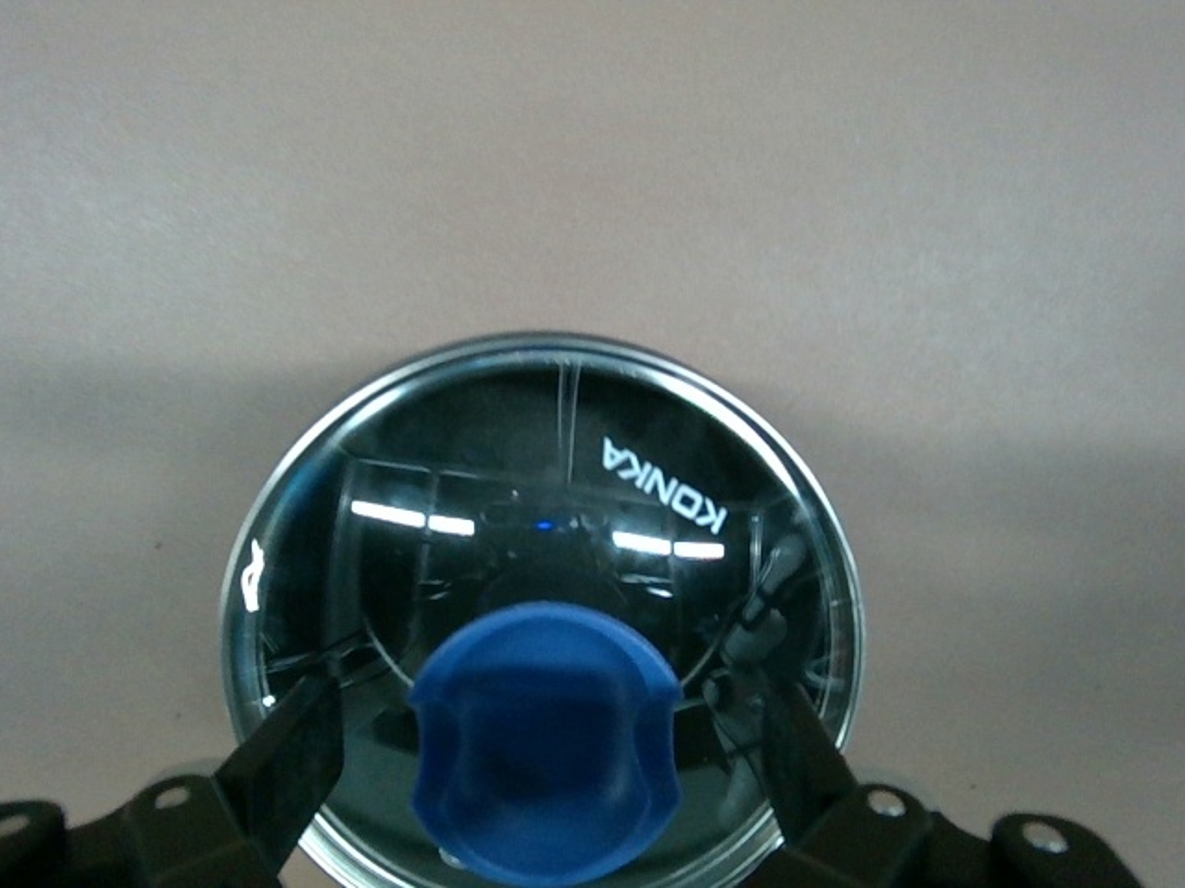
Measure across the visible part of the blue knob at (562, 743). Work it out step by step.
True span ≈ 5.2 cm
Endpoints: (417, 743), (673, 743)
Apparent span = 673 − 417 = 256 px
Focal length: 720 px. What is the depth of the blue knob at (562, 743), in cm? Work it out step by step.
Depth = focal length × true span ÷ apparent span = 720 × 5.2 ÷ 256 = 14.6 cm
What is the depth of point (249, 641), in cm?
18.8
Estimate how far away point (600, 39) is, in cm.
25.0
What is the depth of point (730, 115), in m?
0.256
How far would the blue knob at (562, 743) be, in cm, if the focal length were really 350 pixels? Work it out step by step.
Depth = focal length × true span ÷ apparent span = 350 × 5.2 ÷ 256 = 7.1 cm
